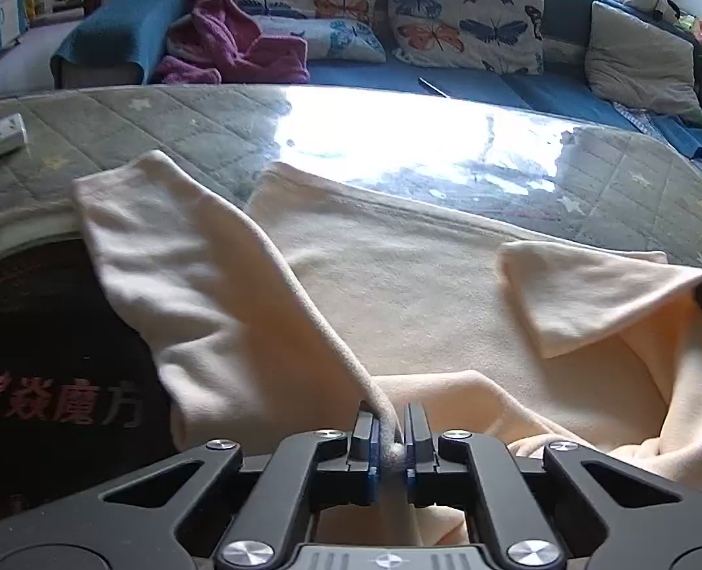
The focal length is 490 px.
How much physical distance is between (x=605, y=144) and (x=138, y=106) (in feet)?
1.548

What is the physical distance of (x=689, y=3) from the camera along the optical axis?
190.9 cm

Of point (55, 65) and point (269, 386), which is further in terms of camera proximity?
point (55, 65)

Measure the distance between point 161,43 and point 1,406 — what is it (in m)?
1.241

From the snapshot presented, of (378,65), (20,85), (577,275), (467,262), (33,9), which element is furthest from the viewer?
(33,9)

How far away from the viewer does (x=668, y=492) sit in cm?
6.2

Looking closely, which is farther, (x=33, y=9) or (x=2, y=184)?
(x=33, y=9)

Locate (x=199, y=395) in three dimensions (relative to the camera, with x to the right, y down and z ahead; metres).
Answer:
(-0.059, 0.042, 0.178)

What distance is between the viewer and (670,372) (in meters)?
0.208

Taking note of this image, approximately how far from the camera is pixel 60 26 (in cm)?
269.9

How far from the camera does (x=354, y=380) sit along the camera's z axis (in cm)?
17.2

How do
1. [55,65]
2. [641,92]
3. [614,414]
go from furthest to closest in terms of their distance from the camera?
[641,92], [55,65], [614,414]

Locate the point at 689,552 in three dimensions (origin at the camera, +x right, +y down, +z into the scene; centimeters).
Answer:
(4.5, 3.7, 4.7)

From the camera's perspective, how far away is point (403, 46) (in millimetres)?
1506

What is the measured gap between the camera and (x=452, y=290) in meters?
0.261

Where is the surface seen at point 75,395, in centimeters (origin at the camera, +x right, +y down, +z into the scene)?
(-12.9, 5.0, 19.8)

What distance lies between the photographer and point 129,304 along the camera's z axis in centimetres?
22.3

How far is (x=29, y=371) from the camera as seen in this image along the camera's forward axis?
0.661ft

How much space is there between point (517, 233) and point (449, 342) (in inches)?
4.45

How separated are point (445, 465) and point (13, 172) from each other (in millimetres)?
376

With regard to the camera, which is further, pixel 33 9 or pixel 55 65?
pixel 33 9

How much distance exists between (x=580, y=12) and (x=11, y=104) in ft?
6.541

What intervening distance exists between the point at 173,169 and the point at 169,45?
1145 mm
